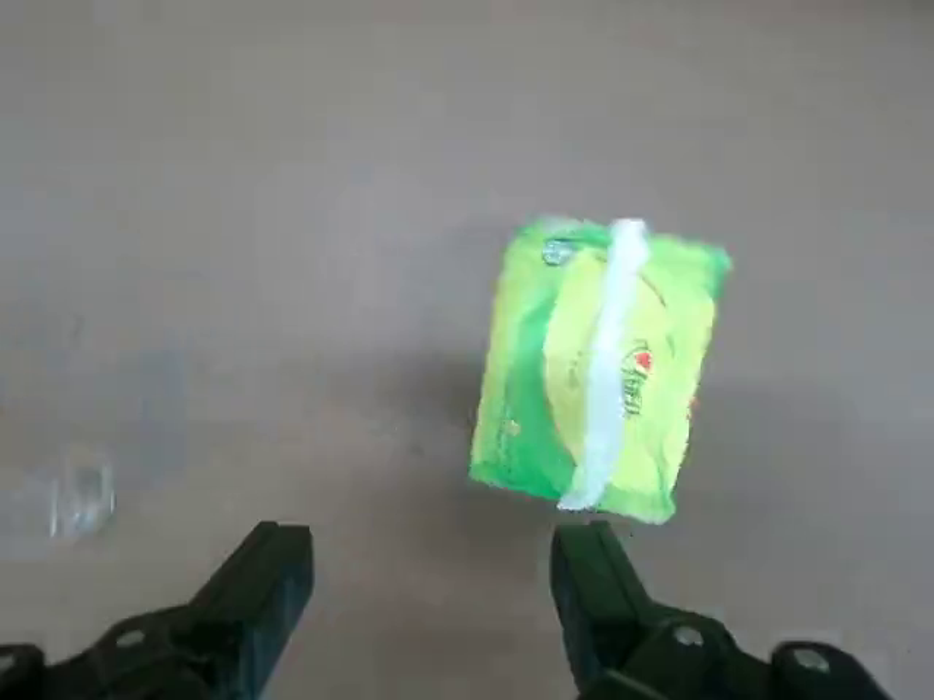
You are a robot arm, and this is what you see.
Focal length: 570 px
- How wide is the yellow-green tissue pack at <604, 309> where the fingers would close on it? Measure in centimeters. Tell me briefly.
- The real-world width of the yellow-green tissue pack at <604, 309> is close to 9.9 cm.
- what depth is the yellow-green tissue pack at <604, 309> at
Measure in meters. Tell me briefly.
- The estimated depth of the yellow-green tissue pack at <604, 309> from the camera is 0.236 m.
